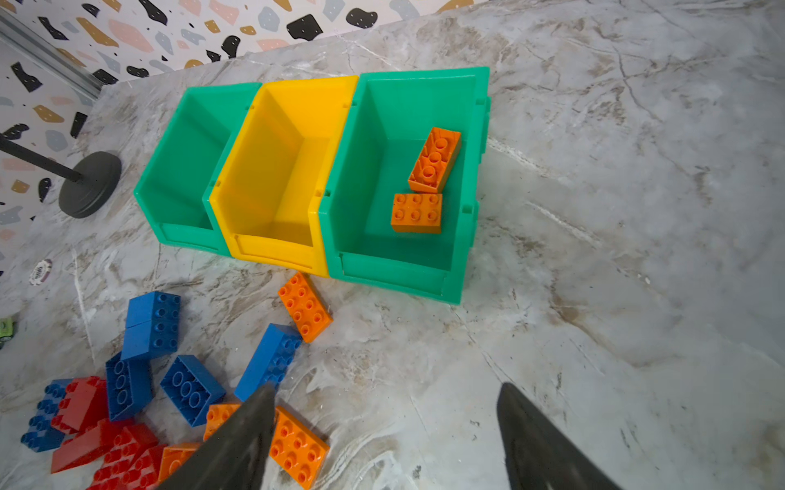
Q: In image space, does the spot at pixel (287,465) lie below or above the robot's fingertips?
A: Below
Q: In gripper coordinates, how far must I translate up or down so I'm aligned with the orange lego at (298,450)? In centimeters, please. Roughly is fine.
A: Down by 17 centimeters
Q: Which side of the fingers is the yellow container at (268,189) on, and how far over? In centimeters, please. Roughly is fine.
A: Left by 14 centimeters
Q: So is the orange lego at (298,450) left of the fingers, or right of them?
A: Left
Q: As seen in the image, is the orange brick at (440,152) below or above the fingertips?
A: Above
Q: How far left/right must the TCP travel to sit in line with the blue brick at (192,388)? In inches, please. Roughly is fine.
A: Left by 8 inches
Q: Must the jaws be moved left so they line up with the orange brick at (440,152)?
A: No
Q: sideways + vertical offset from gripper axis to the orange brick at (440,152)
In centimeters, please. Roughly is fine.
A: Right by 5 centimeters, up by 4 centimeters
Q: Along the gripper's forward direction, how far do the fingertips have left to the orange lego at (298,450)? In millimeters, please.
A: Approx. 75 millimeters
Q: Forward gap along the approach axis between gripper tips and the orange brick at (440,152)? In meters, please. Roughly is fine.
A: Approx. 0.23 meters
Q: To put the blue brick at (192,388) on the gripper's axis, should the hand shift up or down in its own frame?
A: Down
